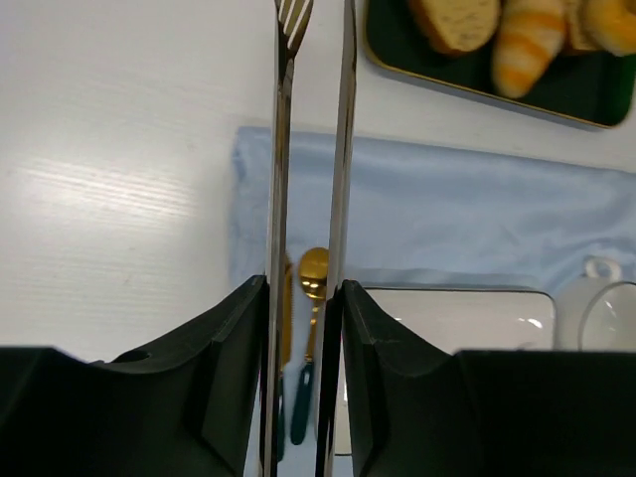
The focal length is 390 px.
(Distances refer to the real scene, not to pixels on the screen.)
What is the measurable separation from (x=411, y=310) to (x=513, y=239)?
0.453ft

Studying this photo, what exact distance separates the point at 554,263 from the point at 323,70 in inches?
12.50

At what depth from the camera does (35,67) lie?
0.28m

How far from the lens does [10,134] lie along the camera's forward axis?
0.926 ft

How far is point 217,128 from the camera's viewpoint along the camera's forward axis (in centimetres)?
32.1

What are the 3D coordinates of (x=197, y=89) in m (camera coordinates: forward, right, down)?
(0.314, -0.098, -0.123)

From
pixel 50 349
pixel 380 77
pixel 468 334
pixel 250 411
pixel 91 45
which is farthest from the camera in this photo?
pixel 468 334

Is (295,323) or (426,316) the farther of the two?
(426,316)

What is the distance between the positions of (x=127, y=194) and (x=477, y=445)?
32.6 cm

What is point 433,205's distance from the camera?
376mm

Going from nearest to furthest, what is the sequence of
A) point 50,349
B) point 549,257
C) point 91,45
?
point 50,349
point 91,45
point 549,257

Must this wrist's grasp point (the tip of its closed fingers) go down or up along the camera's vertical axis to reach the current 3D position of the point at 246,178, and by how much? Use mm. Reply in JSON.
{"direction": "up", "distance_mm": 68}

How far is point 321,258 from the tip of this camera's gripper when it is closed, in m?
0.20

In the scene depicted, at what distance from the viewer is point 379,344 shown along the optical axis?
8.3 centimetres

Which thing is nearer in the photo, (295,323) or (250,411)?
(250,411)

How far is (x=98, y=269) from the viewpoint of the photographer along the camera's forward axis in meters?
0.31

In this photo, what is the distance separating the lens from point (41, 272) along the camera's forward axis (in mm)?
297

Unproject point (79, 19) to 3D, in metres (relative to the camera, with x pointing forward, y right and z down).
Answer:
(0.287, -0.178, -0.166)

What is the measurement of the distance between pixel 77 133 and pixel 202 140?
92mm

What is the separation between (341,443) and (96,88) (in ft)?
1.18

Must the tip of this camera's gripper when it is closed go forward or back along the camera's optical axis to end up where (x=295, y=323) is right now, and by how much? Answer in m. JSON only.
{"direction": "forward", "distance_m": 0.201}

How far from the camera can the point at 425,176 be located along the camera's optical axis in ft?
1.21

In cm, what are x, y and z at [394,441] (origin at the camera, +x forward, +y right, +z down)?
(6.1, 1.2, 3.1)

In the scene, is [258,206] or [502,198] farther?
[502,198]

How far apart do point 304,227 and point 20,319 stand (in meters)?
0.23

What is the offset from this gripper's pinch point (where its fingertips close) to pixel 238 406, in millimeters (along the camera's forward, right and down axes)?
(-49, -14, 26)

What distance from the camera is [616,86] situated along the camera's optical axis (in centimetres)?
42.1
